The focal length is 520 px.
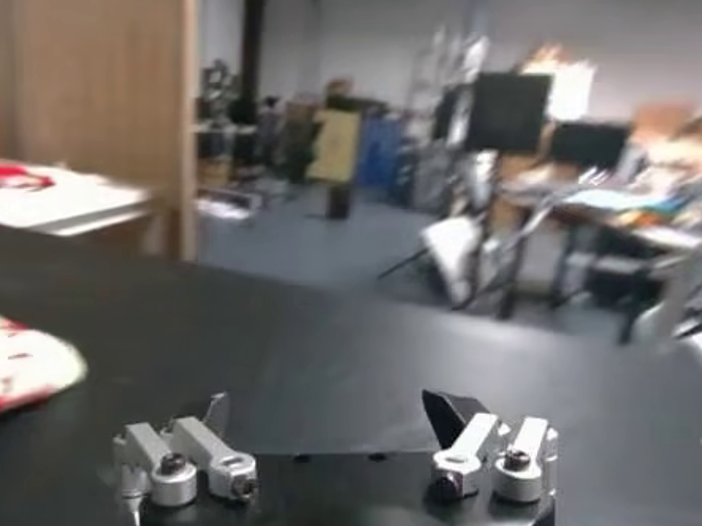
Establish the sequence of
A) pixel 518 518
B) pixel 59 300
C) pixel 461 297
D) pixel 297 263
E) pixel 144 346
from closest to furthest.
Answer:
1. pixel 518 518
2. pixel 144 346
3. pixel 59 300
4. pixel 461 297
5. pixel 297 263

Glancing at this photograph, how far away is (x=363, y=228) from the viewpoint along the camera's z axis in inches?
199.29

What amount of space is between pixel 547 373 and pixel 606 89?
7.341m

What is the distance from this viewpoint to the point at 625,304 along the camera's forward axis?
364.3 centimetres

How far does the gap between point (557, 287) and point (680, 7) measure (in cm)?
500.2

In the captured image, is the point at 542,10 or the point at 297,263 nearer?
the point at 297,263

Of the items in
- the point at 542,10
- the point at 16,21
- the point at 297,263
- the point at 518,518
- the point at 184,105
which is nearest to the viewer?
the point at 518,518

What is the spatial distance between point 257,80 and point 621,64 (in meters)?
4.711

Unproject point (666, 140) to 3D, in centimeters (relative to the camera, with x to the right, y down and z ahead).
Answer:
(356.7, -139.1, 629.9)

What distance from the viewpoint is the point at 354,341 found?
0.511m

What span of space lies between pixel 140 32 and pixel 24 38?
1.061ft

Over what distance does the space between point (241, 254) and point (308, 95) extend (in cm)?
452.9

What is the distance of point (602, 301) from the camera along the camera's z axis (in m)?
3.689

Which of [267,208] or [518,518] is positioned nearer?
[518,518]

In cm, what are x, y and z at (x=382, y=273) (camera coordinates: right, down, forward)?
(21.1, 7.4, 367.7)

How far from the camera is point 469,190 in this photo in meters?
3.782

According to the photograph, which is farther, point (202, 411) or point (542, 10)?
point (542, 10)

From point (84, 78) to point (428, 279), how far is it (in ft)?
8.662

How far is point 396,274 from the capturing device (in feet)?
12.099

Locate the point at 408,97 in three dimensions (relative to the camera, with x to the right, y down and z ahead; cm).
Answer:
(76.9, -228.7, 740.3)

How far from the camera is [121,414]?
34.1 centimetres

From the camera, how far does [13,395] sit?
31.3 cm

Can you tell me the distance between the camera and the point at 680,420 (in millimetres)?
450
